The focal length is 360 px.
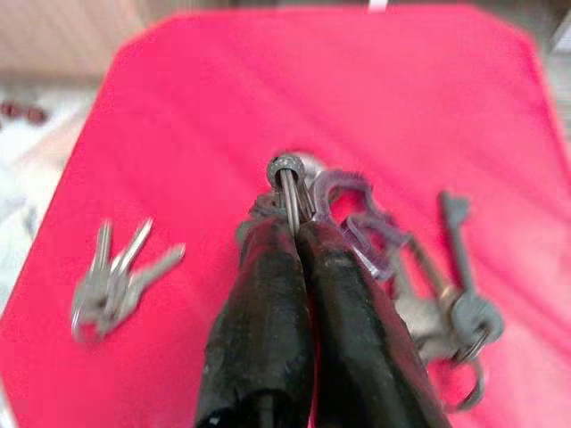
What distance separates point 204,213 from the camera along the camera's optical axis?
0.166m

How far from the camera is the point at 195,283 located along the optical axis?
153 mm

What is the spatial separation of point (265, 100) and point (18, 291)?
0.492ft

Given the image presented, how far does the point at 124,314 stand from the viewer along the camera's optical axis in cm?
15.1

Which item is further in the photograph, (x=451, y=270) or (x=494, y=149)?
(x=494, y=149)

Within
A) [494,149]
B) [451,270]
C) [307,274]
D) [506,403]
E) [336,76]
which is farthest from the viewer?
[336,76]

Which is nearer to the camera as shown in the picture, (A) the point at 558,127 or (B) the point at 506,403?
(B) the point at 506,403

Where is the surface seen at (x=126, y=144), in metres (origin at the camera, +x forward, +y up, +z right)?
(0.193, 0.035, -0.086)

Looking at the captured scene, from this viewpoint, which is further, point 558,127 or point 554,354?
point 558,127

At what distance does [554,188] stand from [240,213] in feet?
0.451

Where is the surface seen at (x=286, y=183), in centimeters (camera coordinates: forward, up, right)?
(13.7, 1.0, 0.1)

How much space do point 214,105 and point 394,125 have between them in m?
0.098

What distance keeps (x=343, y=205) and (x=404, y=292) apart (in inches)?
1.87

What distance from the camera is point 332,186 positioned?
0.523 feet

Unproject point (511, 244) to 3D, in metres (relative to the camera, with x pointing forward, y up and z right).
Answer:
(0.143, -0.014, 0.091)

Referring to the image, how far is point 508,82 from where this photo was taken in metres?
0.183

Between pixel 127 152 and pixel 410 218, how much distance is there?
0.147 m

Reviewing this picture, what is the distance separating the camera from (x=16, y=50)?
831mm

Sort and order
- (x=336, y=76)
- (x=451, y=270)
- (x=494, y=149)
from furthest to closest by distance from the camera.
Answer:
(x=336, y=76) > (x=494, y=149) > (x=451, y=270)

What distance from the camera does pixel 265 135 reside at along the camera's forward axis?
0.605ft

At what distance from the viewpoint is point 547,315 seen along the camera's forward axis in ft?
0.424

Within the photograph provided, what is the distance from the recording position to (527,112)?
0.173 m

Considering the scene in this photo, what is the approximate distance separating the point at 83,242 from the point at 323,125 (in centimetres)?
13.0
